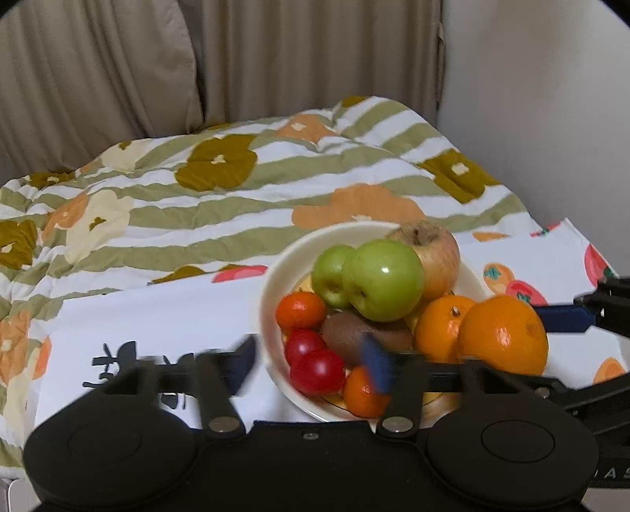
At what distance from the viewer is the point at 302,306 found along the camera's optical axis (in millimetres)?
215

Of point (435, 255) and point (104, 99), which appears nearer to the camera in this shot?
point (435, 255)

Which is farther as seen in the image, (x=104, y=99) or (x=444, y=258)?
(x=104, y=99)

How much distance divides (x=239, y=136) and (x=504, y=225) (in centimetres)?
76.1

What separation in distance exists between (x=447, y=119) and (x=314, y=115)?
620 millimetres

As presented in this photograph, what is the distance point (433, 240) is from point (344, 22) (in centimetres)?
115.2

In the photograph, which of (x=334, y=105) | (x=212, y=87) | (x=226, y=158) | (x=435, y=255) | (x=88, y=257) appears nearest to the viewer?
(x=435, y=255)

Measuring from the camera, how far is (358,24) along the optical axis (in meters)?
0.850

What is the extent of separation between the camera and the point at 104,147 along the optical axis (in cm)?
97.1

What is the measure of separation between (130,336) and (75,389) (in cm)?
8.6

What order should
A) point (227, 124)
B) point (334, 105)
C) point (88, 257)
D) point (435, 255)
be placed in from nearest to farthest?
point (435, 255) < point (88, 257) < point (227, 124) < point (334, 105)

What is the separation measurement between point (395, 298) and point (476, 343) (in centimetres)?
5.9

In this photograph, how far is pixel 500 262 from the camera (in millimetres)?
290

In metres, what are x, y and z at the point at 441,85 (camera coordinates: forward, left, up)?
(1.023, -0.588, 0.842)

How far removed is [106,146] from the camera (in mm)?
970

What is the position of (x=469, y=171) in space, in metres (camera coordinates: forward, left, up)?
(0.696, -0.443, 0.285)

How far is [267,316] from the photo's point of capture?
8.86 inches

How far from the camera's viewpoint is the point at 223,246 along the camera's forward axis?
59.1 centimetres

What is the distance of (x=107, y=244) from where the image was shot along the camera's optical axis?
1.976 ft

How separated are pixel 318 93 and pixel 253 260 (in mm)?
907

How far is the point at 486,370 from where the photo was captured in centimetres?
8.4

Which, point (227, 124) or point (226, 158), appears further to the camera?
point (227, 124)

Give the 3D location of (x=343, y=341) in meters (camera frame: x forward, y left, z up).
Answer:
(0.196, -0.022, -0.046)
